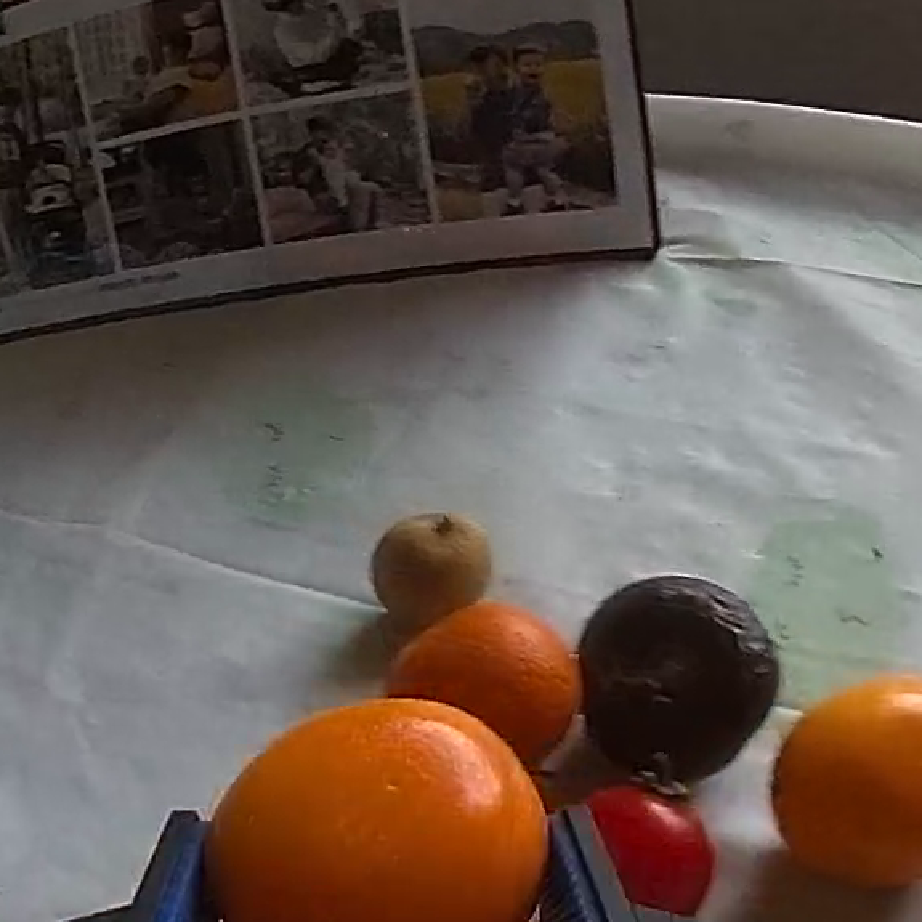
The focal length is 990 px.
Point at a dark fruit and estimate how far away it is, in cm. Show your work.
Location: (677, 658)
Opposite edges: (622, 765), (723, 588)
Apparent span = √((723 − 622)² + (765 − 588)²) = 204 px
Actual span ≈ 3.9 cm
Distance from the camera = focal length × actual span ÷ apparent span = 990 × 3.9 ÷ 204 = 18.9 cm
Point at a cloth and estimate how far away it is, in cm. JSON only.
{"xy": [847, 419], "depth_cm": 25.3}
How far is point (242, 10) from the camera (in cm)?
32.0
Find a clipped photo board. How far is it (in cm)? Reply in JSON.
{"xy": [384, 93], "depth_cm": 32.9}
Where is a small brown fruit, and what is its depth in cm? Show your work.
Location: (428, 563)
Opposite edges: (376, 591), (486, 536)
Apparent span = √((486 − 376)² + (591 − 536)²) = 123 px
Actual span ≈ 2.8 cm
Distance from the camera = focal length × actual span ÷ apparent span = 990 × 2.8 ÷ 123 = 22.5 cm
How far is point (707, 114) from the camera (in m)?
0.373
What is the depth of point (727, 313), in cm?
30.2
